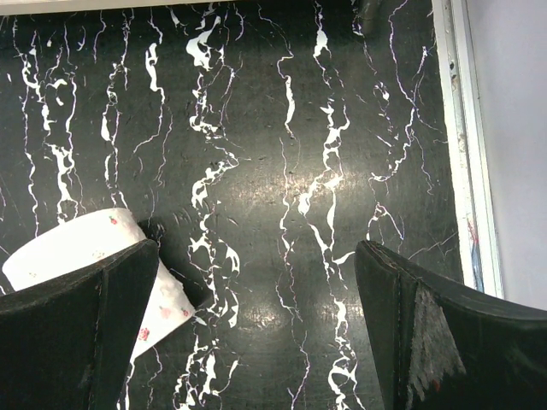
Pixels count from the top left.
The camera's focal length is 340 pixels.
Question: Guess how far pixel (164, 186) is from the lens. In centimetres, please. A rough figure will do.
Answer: 35 cm

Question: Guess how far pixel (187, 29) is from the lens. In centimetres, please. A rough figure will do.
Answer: 35 cm

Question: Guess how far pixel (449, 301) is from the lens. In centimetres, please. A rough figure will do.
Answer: 8 cm

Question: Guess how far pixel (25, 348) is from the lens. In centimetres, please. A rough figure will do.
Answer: 7 cm

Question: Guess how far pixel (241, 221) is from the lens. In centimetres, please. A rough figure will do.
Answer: 33 cm

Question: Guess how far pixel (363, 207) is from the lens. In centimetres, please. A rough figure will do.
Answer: 32 cm

